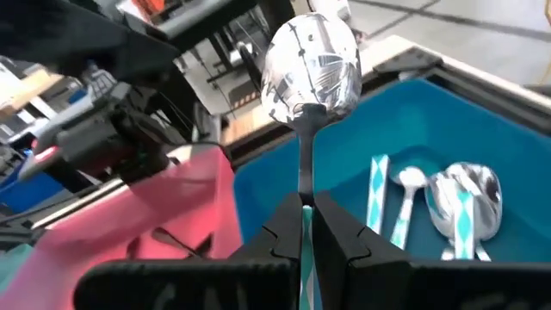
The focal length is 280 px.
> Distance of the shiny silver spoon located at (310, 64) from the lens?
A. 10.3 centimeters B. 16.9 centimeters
A.
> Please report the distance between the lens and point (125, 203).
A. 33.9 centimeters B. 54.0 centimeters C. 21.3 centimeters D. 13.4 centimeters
A.
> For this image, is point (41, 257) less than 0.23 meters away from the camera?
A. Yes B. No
B.
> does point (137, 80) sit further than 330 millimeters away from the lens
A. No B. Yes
A.
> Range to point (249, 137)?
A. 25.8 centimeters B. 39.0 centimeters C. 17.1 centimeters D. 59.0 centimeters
B.
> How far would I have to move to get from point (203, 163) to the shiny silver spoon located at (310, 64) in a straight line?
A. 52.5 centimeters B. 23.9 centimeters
B.
